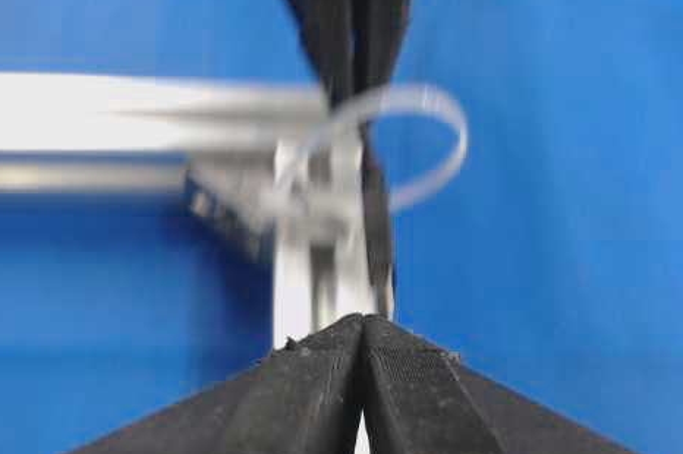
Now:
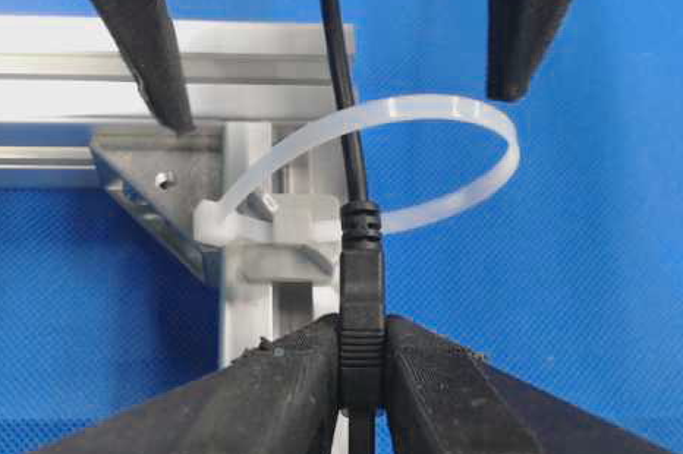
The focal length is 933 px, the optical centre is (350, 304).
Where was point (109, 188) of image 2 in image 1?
[192, 208]
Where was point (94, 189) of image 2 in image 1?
[181, 210]
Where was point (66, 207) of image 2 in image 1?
[159, 224]
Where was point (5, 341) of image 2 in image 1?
[118, 300]
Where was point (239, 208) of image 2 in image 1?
[288, 196]
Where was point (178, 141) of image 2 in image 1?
[243, 160]
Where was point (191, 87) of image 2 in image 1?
[252, 130]
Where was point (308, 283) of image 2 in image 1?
[335, 245]
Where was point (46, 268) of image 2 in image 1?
[145, 256]
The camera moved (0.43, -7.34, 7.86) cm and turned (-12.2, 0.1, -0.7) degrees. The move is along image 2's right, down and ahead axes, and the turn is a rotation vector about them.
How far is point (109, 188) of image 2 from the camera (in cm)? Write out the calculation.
In image 1: (192, 208)
Lens distortion: small
Corrected for the turn = (192, 208) rotated by (12.2, -0.1, 0.7) degrees = (185, -3)
Shift in y = -3 - 188 = -191 px
Pixels from centre = -3 - 304 = -307 px
Depth = (focal length · move down - pixels from centre · move ahead) / shift = (933 · (-7.34) - (-307) · 7.86) / (-191) = (-6848.22 - (-2413.02)) / (-191) = -4435.2 / (-191) = 23.2 cm
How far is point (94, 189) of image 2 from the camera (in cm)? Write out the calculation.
In image 1: (181, 210)
Lens distortion: small
Corrected for the turn = (181, 210) rotated by (12.2, -0.1, 0.7) degrees = (174, -1)
Shift in y = -1 - 189 = -190 px
Pixels from centre = -1 - 304 = -305 px
Depth = (focal length · move down - pixels from centre · move ahead) / shift = (933 · (-7.34) - (-305) · 7.86) / (-190) = (-6848.22 - (-2397.3)) / (-190) = -4450.92 / (-190) = 23.4 cm
